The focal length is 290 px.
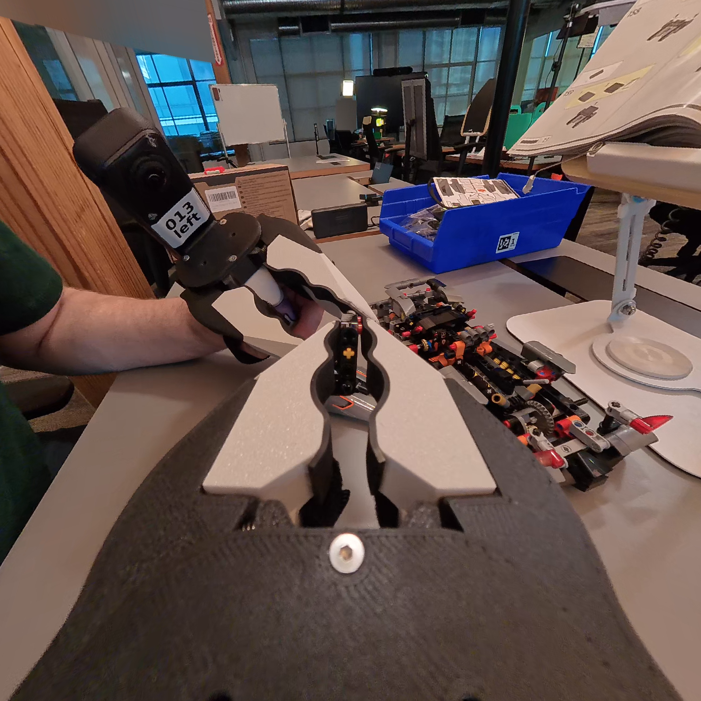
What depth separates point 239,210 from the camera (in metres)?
0.62

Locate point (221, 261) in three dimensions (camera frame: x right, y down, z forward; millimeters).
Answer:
(-93, -64, 211)

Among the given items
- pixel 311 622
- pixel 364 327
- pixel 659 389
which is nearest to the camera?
pixel 311 622

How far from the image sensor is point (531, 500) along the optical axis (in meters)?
0.06

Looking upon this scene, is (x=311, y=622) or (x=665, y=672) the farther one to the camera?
(x=665, y=672)

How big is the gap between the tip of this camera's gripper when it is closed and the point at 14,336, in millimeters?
394

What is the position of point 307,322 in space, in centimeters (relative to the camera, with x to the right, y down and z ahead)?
(-3.7, -2.5, 25.6)

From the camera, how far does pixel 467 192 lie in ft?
1.95

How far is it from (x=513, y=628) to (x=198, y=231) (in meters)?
0.26

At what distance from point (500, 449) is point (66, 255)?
702 mm

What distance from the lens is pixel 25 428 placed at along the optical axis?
0.27 metres

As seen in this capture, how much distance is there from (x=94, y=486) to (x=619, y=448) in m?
0.38

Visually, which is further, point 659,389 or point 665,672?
point 659,389

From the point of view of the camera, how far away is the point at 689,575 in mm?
162

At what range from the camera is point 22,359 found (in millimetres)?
331

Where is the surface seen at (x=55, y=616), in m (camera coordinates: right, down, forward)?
(-0.169, 0.153, 0.168)

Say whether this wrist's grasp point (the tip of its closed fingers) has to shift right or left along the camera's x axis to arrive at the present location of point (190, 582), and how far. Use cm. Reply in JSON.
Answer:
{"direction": "left", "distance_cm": 2.6}

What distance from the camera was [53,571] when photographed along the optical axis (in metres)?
0.19

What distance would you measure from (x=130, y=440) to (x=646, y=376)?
47.2 centimetres

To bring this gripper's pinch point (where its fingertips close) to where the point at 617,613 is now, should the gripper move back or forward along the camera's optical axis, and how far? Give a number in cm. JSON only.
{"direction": "back", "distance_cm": 10.6}

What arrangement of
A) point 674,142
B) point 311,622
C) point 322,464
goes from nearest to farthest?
1. point 311,622
2. point 322,464
3. point 674,142

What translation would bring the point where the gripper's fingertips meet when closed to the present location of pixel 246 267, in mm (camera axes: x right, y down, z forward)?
(-77, -46, 63)

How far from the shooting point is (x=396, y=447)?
0.237 ft

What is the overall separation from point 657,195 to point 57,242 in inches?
30.32

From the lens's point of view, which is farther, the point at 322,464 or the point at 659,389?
the point at 659,389

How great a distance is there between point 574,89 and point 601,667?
1.699 ft

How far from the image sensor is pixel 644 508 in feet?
0.62
